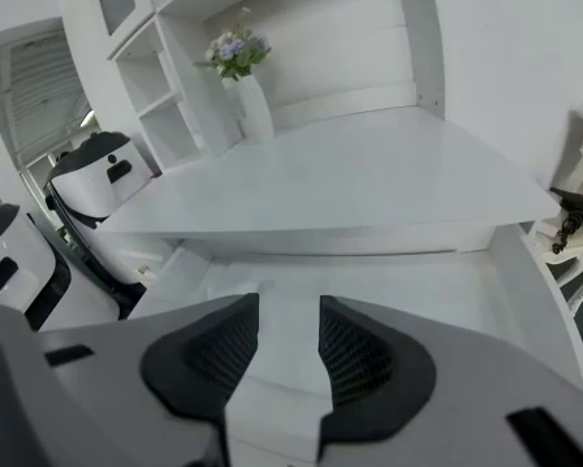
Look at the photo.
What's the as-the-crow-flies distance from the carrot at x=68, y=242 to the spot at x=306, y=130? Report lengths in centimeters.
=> No carrot visible
